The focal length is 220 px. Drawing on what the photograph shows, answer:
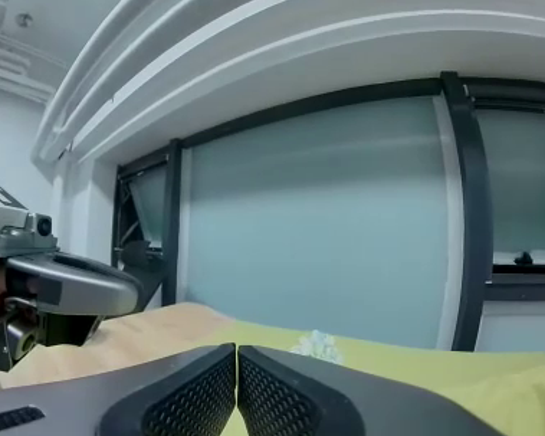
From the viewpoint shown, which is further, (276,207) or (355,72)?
(276,207)

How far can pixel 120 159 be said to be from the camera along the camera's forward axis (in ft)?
5.287

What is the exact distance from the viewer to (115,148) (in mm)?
1420

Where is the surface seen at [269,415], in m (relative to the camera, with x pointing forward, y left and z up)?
(0.068, -0.002, -0.079)

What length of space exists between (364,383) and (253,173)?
3.952 ft

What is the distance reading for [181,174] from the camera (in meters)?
1.412

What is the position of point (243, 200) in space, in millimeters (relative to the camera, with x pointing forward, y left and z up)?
(1233, 163, 100)

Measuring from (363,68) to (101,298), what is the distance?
1.110 m

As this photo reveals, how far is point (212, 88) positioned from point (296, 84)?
40.7cm

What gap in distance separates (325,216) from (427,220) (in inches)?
17.68

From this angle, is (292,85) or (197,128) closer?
(292,85)

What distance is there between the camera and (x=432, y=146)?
33.82 inches

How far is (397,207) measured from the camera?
2.981 ft

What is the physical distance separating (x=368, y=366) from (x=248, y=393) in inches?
20.48

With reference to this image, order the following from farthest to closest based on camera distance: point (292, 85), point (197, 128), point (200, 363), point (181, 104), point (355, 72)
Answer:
point (197, 128)
point (181, 104)
point (292, 85)
point (355, 72)
point (200, 363)

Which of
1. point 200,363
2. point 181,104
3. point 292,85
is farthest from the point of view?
point 181,104

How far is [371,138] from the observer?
0.980m

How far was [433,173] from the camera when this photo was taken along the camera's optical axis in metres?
0.852

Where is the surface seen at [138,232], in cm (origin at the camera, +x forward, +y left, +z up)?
(185.6, 129.3, -12.7)

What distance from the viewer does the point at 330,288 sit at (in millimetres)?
991

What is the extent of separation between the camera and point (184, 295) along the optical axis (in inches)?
53.51

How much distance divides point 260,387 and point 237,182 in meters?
1.235
